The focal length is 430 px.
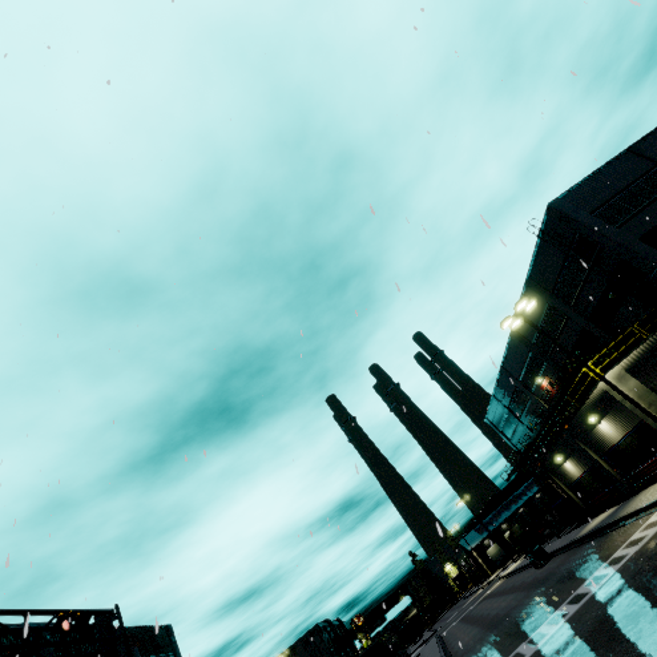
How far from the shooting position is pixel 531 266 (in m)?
34.1

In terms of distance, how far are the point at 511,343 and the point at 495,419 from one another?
19.5m

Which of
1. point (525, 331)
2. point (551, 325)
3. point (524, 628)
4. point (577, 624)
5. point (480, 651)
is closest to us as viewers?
point (577, 624)

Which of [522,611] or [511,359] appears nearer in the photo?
[522,611]

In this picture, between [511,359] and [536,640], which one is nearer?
[536,640]

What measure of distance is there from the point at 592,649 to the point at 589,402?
54.8 ft

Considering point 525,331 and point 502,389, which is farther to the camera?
point 502,389

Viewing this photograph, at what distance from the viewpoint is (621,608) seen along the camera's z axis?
11626mm

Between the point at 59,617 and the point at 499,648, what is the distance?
17986 millimetres

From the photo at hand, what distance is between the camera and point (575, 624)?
13.7 m

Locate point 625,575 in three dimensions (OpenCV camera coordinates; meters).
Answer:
(9.42, 7.74, 14.02)

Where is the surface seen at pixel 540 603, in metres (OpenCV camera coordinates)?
(10.33, 13.25, 21.58)

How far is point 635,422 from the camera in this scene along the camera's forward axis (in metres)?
22.4

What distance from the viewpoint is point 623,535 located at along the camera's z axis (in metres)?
20.0

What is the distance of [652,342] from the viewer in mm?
22553

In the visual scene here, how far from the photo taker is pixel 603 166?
29.6m

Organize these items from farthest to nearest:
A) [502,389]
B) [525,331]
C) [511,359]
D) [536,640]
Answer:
[502,389] → [511,359] → [525,331] → [536,640]

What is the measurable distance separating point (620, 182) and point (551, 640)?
27.7 metres

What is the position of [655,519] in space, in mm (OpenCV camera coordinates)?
(13103, 7563, 17624)

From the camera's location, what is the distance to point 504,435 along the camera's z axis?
2364 inches

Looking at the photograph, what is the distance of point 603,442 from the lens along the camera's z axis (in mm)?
25934

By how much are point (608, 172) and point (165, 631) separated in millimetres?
52630

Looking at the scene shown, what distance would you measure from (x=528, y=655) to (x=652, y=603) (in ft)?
21.7
